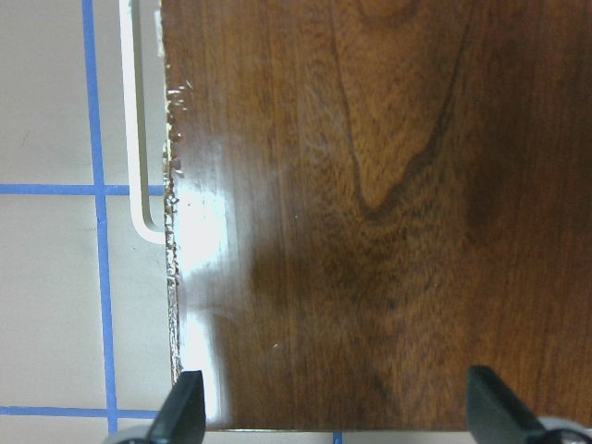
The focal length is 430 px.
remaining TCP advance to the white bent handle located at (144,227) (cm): 11.2
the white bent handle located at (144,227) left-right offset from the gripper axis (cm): left by 10.9
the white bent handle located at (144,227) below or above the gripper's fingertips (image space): above
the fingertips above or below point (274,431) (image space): above
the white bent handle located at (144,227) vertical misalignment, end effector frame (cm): up by 4.3
